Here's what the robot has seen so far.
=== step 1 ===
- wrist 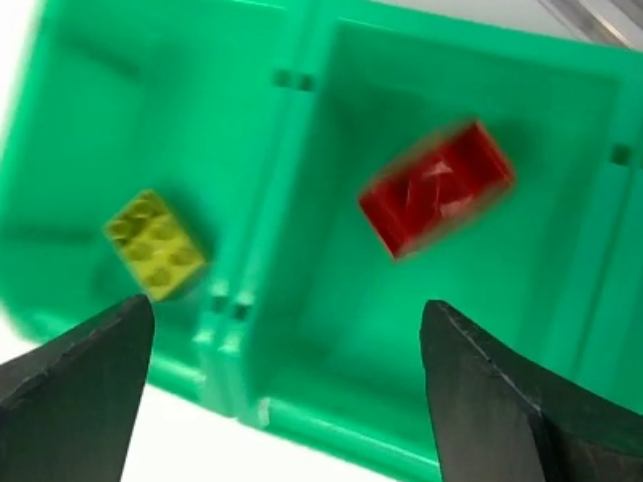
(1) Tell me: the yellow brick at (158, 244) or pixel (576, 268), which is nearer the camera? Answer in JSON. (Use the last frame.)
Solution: {"value": "pixel (576, 268)"}
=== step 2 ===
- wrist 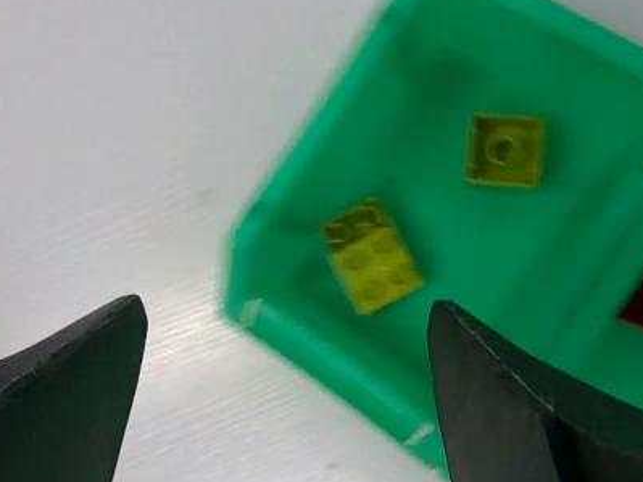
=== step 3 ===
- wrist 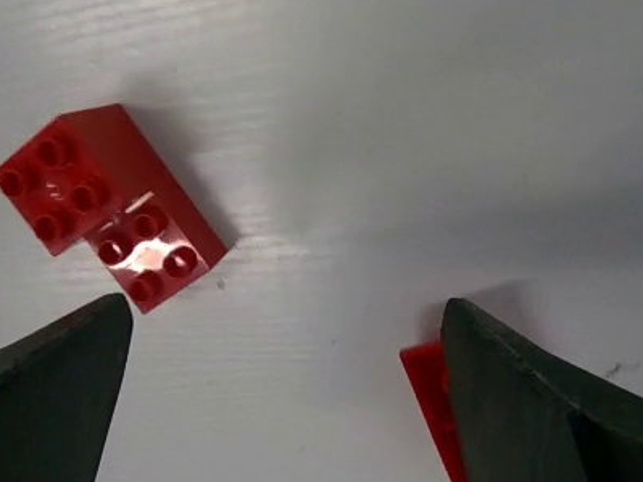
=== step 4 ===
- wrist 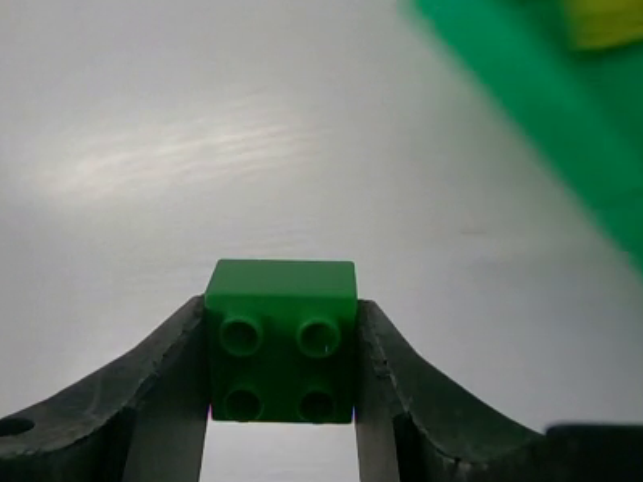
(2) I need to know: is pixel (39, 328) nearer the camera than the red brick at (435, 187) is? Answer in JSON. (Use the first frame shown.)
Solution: {"value": false}
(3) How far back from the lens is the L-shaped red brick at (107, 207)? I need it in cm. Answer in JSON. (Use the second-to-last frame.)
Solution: {"value_cm": 18.2}
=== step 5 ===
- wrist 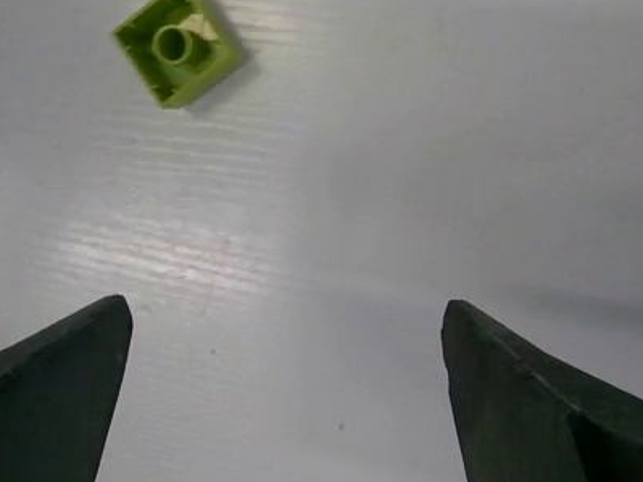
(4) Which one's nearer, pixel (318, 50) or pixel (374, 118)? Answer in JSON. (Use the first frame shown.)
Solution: {"value": "pixel (318, 50)"}
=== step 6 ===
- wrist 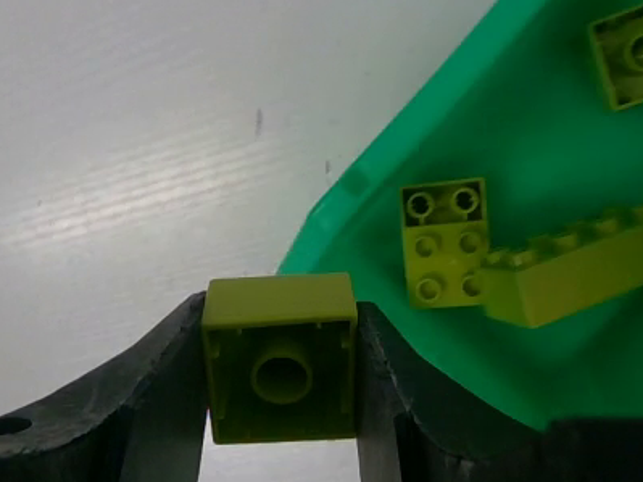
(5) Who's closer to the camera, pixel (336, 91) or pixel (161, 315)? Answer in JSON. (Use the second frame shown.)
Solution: {"value": "pixel (336, 91)"}
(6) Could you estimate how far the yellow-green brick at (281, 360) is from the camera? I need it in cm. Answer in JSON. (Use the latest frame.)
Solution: {"value_cm": 13.2}
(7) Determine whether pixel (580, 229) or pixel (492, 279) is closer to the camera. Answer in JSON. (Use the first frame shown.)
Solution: {"value": "pixel (580, 229)"}
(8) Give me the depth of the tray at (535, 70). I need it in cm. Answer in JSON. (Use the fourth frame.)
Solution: {"value_cm": 22.1}
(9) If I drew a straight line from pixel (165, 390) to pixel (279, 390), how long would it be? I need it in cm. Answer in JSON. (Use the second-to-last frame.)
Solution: {"value_cm": 4.9}
